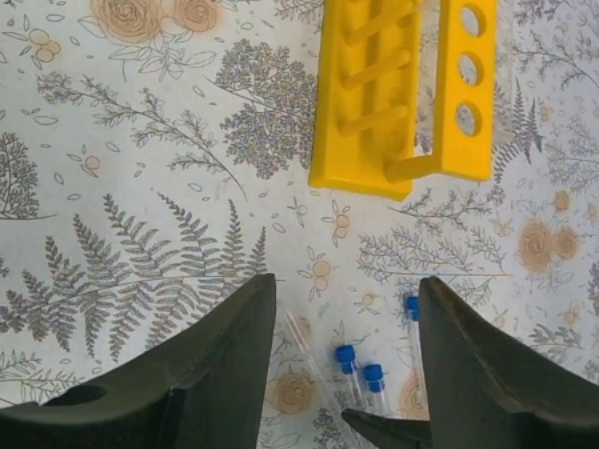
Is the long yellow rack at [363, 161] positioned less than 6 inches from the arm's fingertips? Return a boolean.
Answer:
False
